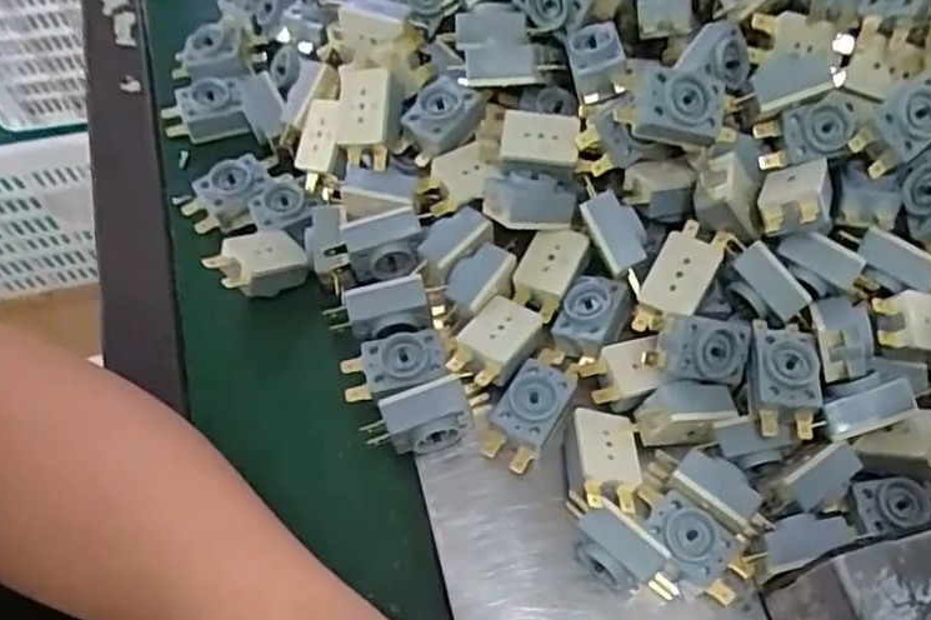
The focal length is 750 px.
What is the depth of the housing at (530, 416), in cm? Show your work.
Edge pixels: (555, 363), (493, 458)
Actual size ≈ 5.1 cm
Apparent size = √((555 − 493)² + (458 − 363)²) = 113 px
Distance = focal length × actual size / apparent size = 750 × 5.1 / 113 = 33.8 cm
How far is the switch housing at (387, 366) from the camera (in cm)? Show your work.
Edge pixels: (343, 374), (444, 345)
Actual size ≈ 4.8 cm
Apparent size = √((444 − 343)² + (374 − 345)²) = 105 px
Distance = focal length × actual size / apparent size = 750 × 4.8 / 105 = 34.3 cm
